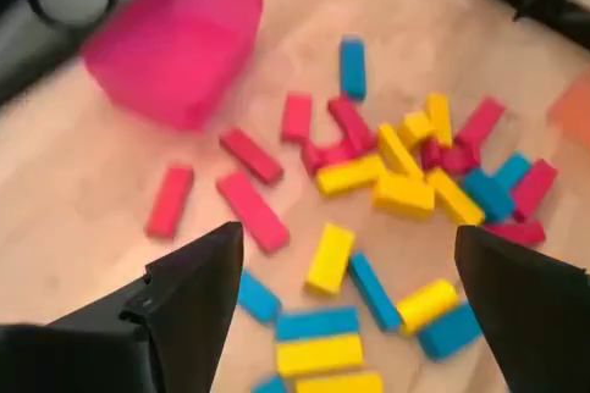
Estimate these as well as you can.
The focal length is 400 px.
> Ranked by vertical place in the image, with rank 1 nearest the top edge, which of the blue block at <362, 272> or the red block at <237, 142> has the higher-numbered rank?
the blue block
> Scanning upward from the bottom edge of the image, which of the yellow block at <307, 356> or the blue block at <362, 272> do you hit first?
the yellow block
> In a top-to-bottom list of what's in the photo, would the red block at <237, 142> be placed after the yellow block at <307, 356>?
no
